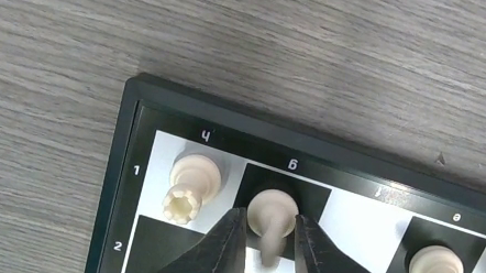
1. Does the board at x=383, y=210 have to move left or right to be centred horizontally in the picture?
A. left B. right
A.
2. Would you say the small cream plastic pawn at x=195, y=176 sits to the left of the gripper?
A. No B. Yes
B.
